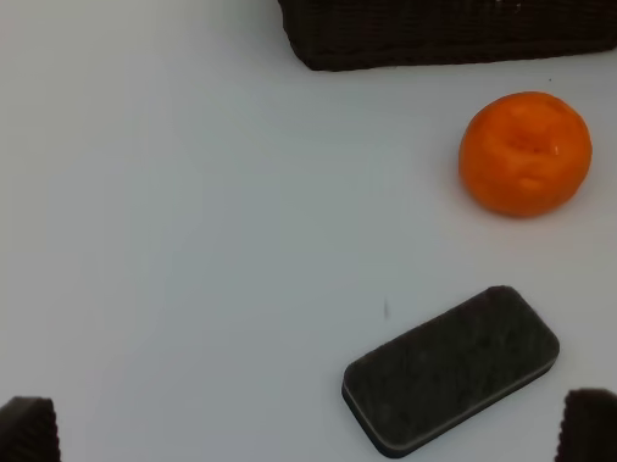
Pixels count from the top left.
The orange at [524, 154] appears at a camera distance of 17 inches.
The surface at [524, 18] appears at a camera distance of 20 inches.
The surface at [544, 122] appears at a camera distance of 17 inches.
The eraser at [450, 369] appears at a camera distance of 15 inches.
The surface at [73, 227] appears at a camera distance of 17 inches.
The surface at [134, 12] appears at a camera distance of 22 inches.
The depth of the surface at [587, 301] is 17 inches.
The depth at the surface at [360, 76] is 21 inches.
